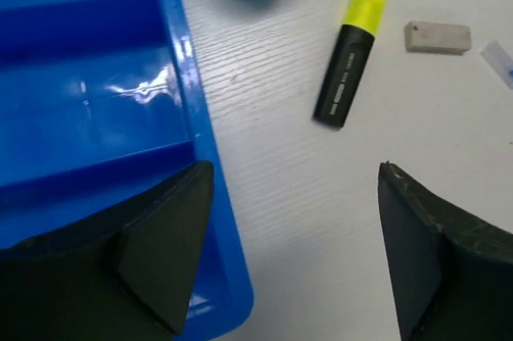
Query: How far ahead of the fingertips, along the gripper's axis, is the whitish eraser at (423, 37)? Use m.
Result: 0.171 m
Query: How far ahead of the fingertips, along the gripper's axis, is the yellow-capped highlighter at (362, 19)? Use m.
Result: 0.165 m
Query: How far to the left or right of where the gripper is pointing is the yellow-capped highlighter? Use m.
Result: right 0.044 m
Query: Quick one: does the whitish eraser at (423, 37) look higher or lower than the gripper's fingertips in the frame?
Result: higher
